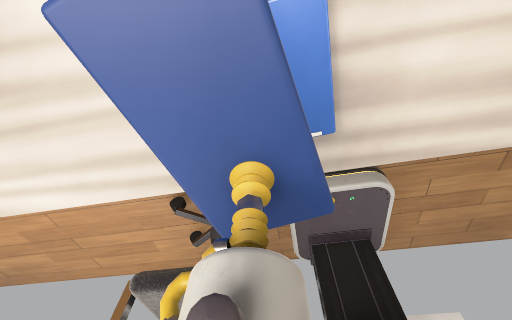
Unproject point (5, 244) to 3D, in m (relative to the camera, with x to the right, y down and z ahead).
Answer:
(-1.857, 0.627, 1.667)

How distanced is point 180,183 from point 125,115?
4.5cm

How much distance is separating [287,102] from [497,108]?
263 millimetres

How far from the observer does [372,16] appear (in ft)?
0.60

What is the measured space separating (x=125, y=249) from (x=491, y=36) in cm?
205.0

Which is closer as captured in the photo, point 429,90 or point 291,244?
point 429,90

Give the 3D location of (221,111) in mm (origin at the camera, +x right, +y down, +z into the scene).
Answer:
(-16, -22, 103)

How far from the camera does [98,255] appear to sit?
5.682ft

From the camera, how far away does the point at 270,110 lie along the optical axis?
102mm

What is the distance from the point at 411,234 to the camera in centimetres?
153.1

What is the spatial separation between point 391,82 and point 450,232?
1.84 m

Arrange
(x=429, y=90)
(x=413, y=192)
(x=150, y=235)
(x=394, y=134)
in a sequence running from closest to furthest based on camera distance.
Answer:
(x=429, y=90), (x=394, y=134), (x=413, y=192), (x=150, y=235)

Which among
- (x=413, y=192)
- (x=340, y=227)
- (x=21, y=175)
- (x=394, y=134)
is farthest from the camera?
(x=413, y=192)

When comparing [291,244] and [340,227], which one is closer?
[340,227]

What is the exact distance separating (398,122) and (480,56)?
0.08 metres

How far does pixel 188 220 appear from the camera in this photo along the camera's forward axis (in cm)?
148.2

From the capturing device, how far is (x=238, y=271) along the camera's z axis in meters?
0.06

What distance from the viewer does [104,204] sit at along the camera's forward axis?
1407 millimetres

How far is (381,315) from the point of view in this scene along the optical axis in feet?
2.86

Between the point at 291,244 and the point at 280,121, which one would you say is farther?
the point at 291,244

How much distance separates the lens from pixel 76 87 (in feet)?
0.72

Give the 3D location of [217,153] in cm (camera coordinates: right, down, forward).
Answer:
(-2.0, -0.3, 11.6)

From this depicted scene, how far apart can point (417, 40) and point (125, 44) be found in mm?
224
